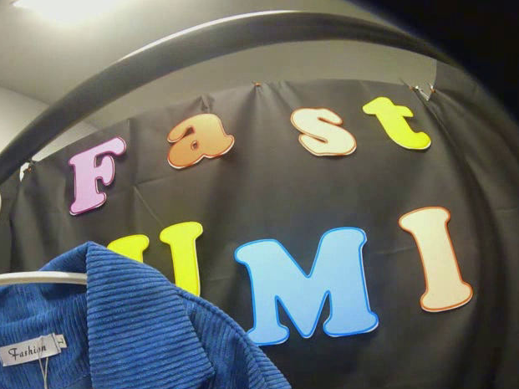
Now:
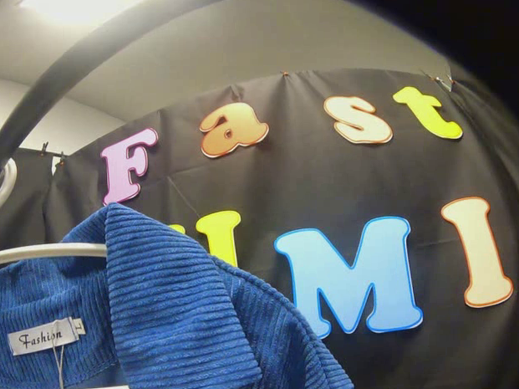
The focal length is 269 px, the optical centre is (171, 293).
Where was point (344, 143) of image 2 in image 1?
[308, 155]
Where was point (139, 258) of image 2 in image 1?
[117, 287]
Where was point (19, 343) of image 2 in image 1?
[9, 355]
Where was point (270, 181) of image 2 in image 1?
[232, 193]
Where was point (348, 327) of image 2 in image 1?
[306, 332]
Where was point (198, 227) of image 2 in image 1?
[162, 237]
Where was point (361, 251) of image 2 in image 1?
[318, 260]
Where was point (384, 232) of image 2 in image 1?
[340, 243]
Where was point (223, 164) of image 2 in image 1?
[188, 175]
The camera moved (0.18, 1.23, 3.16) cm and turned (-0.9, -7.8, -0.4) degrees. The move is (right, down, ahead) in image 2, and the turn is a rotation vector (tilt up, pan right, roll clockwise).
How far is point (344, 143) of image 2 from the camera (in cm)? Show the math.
In image 1: (308, 155)
Lens distortion: too large to triangulate
Depth by eye ≈ 50.8 cm
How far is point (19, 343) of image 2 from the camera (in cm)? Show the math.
In image 1: (9, 355)
Lens distortion: too large to triangulate
Depth by eye ≈ 14.7 cm
